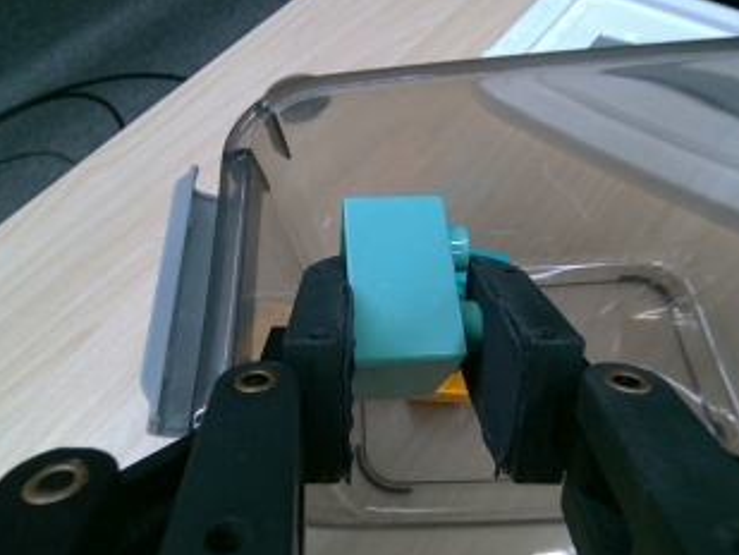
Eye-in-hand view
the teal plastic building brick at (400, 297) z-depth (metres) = 0.096
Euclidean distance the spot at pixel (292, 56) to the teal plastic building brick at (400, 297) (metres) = 0.357
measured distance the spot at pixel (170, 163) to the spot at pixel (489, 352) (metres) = 0.322
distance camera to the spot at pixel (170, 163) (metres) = 0.356
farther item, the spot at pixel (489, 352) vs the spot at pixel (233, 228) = spot at pixel (233, 228)
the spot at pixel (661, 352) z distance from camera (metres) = 0.266
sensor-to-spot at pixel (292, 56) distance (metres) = 0.400
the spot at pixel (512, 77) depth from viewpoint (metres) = 0.193
